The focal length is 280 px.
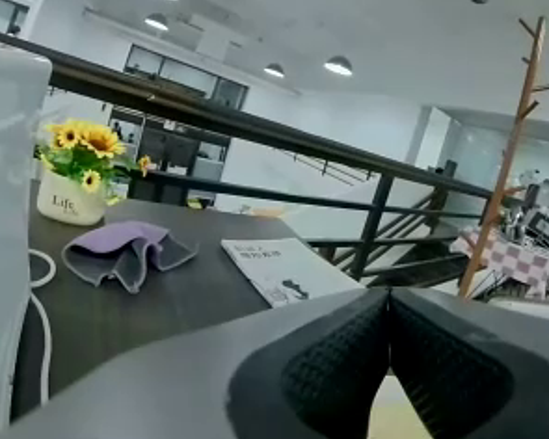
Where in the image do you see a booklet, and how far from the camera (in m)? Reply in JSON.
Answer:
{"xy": [280, 270], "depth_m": 0.555}

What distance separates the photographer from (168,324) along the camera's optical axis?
37.3 cm

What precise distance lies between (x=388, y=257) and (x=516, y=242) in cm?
216.5

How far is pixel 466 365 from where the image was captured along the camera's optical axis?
64 mm

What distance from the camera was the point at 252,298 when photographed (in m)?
0.469

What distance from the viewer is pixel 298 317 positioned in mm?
91

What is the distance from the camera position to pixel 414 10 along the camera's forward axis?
300.6cm

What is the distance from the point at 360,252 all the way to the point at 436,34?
4137 mm

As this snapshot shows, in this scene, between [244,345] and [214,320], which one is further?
[214,320]

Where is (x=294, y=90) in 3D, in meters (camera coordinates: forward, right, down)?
(5.715, 0.315, -2.738)

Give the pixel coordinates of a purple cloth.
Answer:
(123, 253)

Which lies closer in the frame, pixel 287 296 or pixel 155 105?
pixel 287 296

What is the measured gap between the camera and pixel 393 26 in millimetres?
3551

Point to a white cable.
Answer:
(47, 332)

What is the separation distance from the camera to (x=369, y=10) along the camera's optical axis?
343.4 centimetres

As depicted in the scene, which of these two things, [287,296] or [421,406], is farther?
[287,296]

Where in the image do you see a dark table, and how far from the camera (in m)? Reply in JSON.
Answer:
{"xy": [192, 302], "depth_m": 0.427}

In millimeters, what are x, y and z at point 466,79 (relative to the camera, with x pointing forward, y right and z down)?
(3046, 2665, -2003)

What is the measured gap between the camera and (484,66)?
279.1 cm

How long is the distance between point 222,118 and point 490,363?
2.731 ft

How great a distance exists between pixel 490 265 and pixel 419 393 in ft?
6.047
